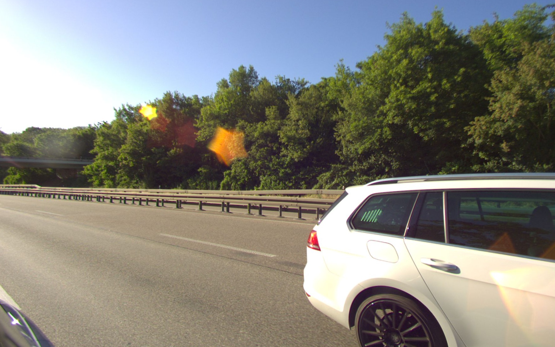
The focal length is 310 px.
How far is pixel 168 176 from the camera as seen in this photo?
49.6 m

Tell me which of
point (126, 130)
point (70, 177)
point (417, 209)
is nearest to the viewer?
point (417, 209)

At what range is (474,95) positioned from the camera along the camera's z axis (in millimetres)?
22627

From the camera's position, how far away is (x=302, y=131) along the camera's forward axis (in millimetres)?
31988

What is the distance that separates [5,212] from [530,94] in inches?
1173

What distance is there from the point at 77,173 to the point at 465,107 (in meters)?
81.7

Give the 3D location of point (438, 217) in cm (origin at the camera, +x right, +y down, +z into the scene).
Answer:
(115, 30, 223)

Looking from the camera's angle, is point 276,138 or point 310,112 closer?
point 310,112

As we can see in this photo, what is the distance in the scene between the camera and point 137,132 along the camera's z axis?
173ft

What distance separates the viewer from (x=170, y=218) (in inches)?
460

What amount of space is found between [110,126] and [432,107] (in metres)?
57.6

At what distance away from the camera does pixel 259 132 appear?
1388 inches

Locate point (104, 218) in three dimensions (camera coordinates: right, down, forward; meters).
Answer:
(-6.65, 1.69, 11.99)

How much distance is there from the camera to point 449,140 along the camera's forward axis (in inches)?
875

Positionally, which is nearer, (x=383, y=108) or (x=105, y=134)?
(x=383, y=108)

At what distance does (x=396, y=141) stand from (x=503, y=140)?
364 inches

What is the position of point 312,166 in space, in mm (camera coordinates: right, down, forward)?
(3715, -744, 33121)

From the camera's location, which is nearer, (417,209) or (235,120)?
(417,209)

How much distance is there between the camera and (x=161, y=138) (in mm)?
47515

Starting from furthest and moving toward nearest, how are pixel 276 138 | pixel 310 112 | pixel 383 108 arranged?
pixel 276 138 > pixel 310 112 > pixel 383 108

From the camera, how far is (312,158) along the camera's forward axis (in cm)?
3312

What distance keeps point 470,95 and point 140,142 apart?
144ft

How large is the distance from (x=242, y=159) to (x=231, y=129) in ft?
16.2
